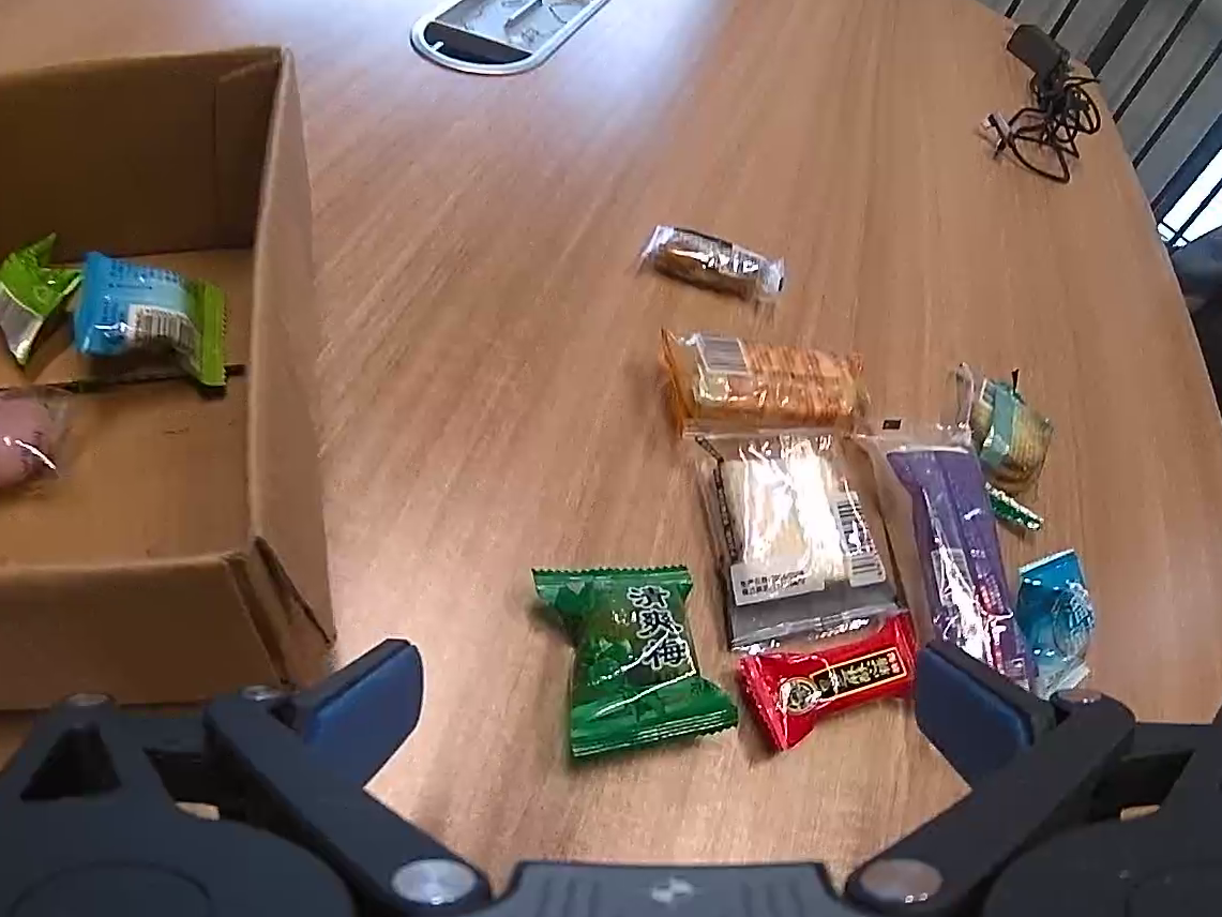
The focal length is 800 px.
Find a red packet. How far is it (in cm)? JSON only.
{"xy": [793, 691], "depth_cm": 26.5}
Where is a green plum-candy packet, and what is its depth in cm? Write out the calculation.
Position in the image: (637, 687)
Edge pixels: (618, 569), (656, 741)
Apparent span = sqrt((656 - 618)**2 + (741 - 569)**2) = 176 px
True span ~ 5.7 cm
Depth = focal length * true span / apparent span = 800 * 5.7 / 176 = 25.9 cm
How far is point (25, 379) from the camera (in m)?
0.232
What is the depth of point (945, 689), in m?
0.120
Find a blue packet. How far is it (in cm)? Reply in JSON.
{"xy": [132, 304], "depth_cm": 23.4}
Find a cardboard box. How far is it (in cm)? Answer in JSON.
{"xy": [162, 571], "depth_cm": 13.6}
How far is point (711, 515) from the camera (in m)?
0.313
